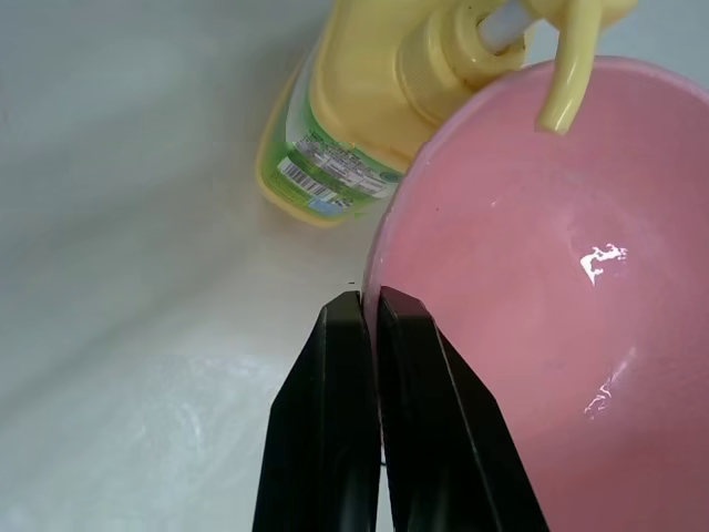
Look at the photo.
1. Work out how far the surface at <327, 185> is from the camera's viewpoint. (Unit: inches)
Roughly 7.1 inches from the viewpoint.
2. Work out how far the surface at <593, 197> is from the camera's viewpoint. (Unit: inches)
Roughly 5.3 inches from the viewpoint.
3. Work out how far the surface at <650, 377> is from the camera's viewpoint. (Unit: inches)
Roughly 5.9 inches from the viewpoint.
4. Work out how far the surface at <691, 296> is from the camera's viewpoint. (Unit: inches)
Roughly 5.7 inches from the viewpoint.
5. Work out how far the surface at <438, 145> is from the camera's viewpoint. (Unit: inches)
Roughly 3.4 inches from the viewpoint.
6. Work out how far the surface at <552, 109> is from the camera's viewpoint. (Unit: inches)
Roughly 3.4 inches from the viewpoint.
